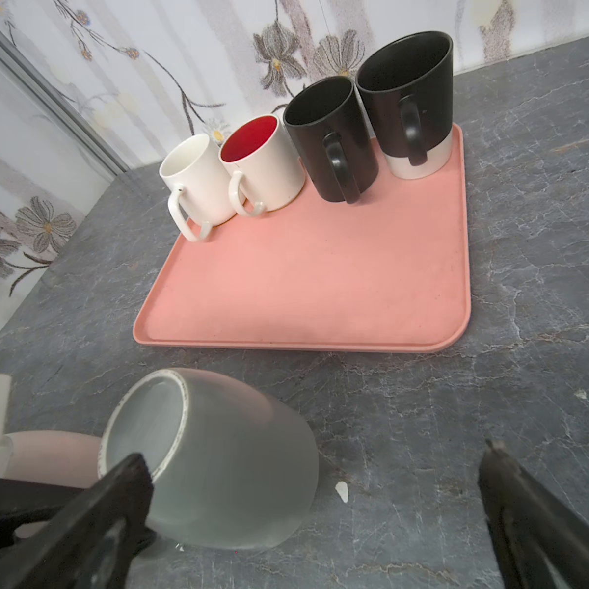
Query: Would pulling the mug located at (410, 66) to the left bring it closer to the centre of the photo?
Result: yes
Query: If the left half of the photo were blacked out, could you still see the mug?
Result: yes
